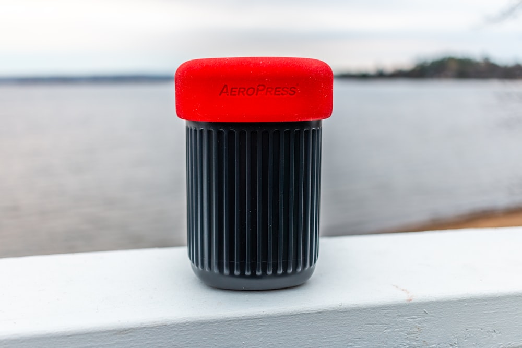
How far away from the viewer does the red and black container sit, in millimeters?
Around 458 millimeters.
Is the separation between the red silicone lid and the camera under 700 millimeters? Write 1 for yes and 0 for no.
1
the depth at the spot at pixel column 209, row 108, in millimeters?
The spot at pixel column 209, row 108 sits about 451 millimeters away.
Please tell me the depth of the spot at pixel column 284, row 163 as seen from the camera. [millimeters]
Depth: 460 millimeters.
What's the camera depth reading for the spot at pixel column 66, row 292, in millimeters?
The spot at pixel column 66, row 292 sits about 486 millimeters away.
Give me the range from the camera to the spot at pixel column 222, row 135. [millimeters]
Close to 456 millimeters.
